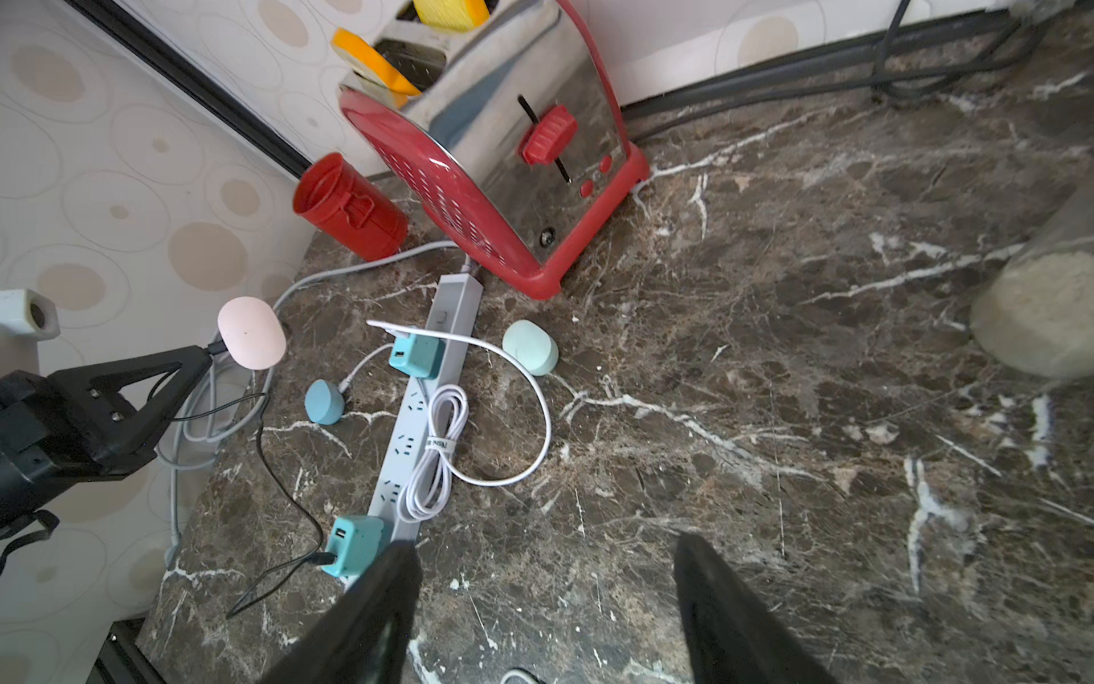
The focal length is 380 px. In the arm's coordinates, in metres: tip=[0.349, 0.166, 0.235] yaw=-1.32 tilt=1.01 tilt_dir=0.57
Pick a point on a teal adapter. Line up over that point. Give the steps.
Teal adapter: pixel (359, 540)
Spot straight below the gripper: (687, 553)
Gap right in the picture ≈ -0.254 m
Gap up in the picture ≈ 0.006 m
Picture right, in the arm's axes = (cos(yaw), sin(yaw)) = (cos(-1.32), sin(-1.32)) = (0.248, -0.969)
Picture up, in the arm's axes = (-sin(yaw), cos(yaw)) = (0.969, 0.248)
Move = gap right × picture right + gap up × picture up = -0.254 × (0.248, -0.969) + 0.006 × (0.969, 0.248) = (-0.057, 0.248) m
Goal = tip + move = (0.349, 0.166) + (-0.057, 0.248) = (0.292, 0.414) m
Length of the move = √((-0.057)² + 0.248²) = 0.254 m
Lined up to begin with (within 0.02 m)? 0.254 ≥ 0.02, so no
